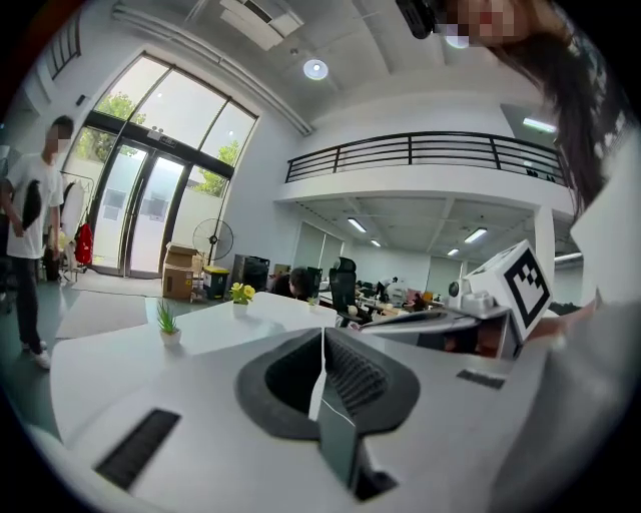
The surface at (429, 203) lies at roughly 258.5 cm from the camera.
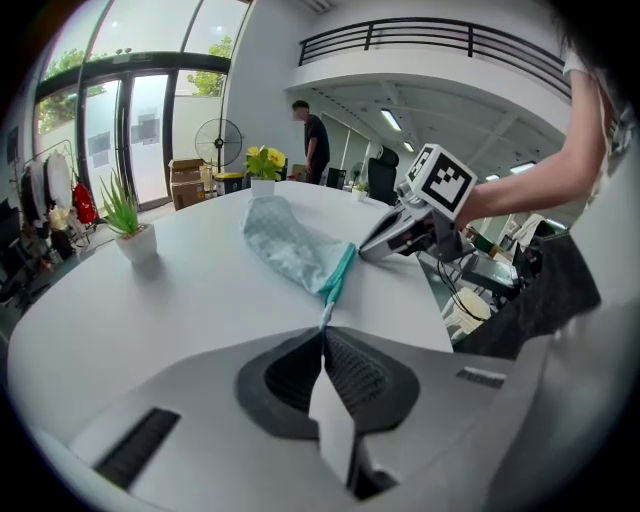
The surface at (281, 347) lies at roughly 7.2 cm from the camera.
